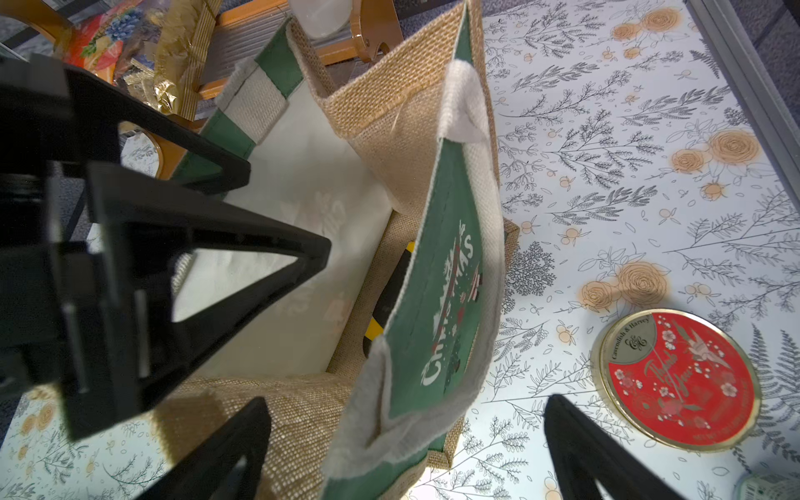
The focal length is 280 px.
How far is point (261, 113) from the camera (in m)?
0.20
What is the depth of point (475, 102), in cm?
12.9
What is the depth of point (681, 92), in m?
0.34
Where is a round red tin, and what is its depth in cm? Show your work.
Location: (673, 372)
Edge pixels: (641, 431), (716, 327)
Size in the image = sqrt((716 - 641)^2 + (431 - 327)^2) = 128 px
Actual size ≈ 10.0 cm
Distance = focal length * actual size / size in the image = 280 * 10.0 / 128 = 21.9 cm
